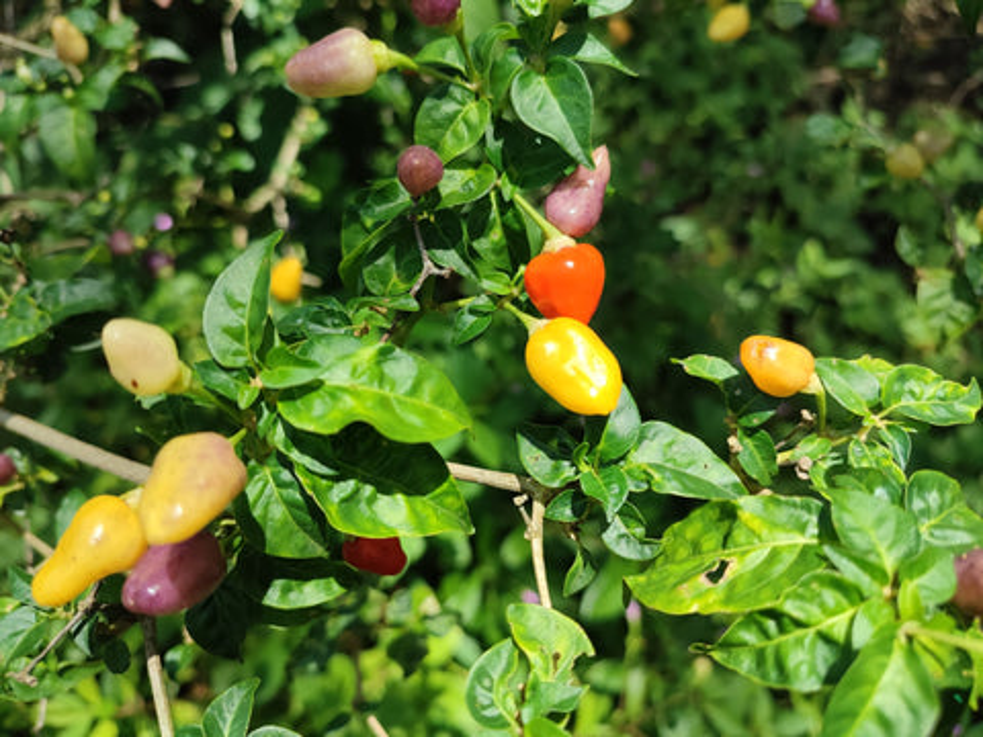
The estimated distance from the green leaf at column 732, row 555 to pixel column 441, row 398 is 5.5 cm.
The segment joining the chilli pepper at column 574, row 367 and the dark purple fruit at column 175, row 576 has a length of 7.7 cm.
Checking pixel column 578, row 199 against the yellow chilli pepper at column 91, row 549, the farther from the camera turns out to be pixel column 578, row 199.
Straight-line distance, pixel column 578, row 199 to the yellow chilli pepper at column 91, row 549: 10.7 cm.
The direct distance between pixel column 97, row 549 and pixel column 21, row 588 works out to 6.8 cm.
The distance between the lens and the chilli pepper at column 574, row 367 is 18.5 cm.
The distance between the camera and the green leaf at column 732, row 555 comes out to 18.0 cm.
